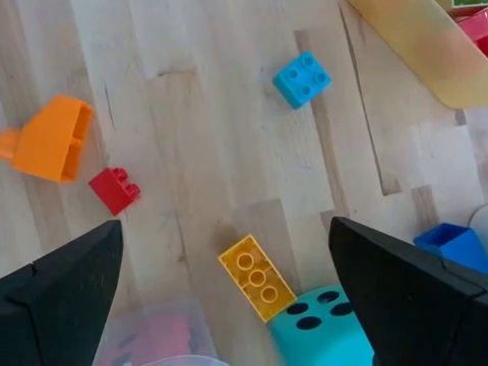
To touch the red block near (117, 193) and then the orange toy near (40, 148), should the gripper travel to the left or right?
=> Left
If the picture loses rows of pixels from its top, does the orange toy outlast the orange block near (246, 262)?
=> No
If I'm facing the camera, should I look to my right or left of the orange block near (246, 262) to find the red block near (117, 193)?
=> Right
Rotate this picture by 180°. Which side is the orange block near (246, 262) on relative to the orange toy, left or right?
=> Left
